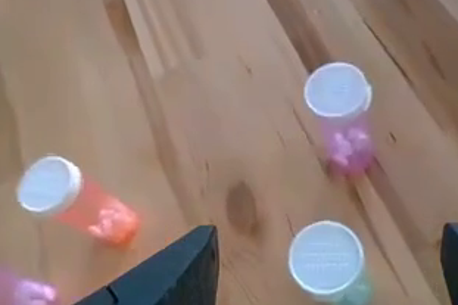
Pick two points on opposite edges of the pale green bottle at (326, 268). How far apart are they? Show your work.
True size ≈ 2.6 cm
Edges: (292, 277), (365, 260)
Size in the image = sqrt((365 - 292)^2 + (277 - 260)^2) = 75 px
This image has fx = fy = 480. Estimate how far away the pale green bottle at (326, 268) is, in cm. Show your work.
Depth = focal length * true size / size in the image = 480 * 2.6 / 75 = 16.6 cm
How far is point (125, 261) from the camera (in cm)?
24.9
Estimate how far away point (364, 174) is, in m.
0.24
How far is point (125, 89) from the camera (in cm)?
29.9
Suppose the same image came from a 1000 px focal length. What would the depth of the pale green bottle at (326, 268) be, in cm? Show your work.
Depth = focal length * true size / size in the image = 1000 * 2.6 / 75 = 34.7 cm
